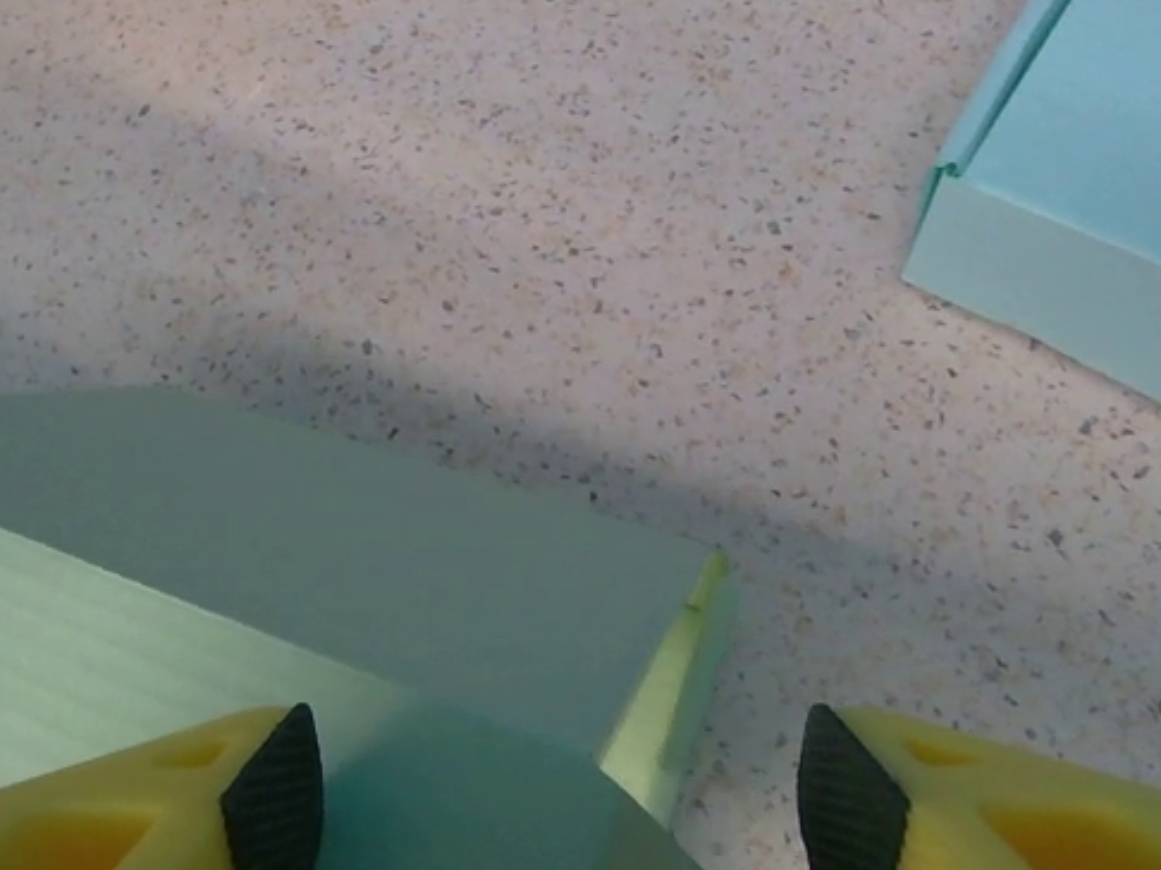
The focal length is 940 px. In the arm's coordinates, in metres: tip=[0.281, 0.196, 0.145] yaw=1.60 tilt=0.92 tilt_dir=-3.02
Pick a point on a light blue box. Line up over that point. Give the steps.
Light blue box: pixel (1112, 216)
Going straight down, the gripper lands at: (563, 756)
Error right in the picture ≈ 0.118 m
Error up in the picture ≈ 0.122 m
Picture right, in the arm's axes = (cos(yaw), sin(yaw)) = (cos(1.60), sin(1.60)) = (-0.029, 1.000)
Picture up, in the arm's axes = (-sin(yaw), cos(yaw)) = (-1.000, -0.029)
Move = error right · picture right + error up · picture up = 0.118 · (-0.029, 1.000) + 0.122 · (-1.000, -0.029) = (-0.125, 0.114) m
Goal = tip + move = (0.281, 0.196) + (-0.125, 0.114) = (0.156, 0.310) m
Length of the move = √((-0.125)² + 0.114²) = 0.169 m
Lined up before moving (within 0.02 m)? 0.169 ≥ 0.02, so no
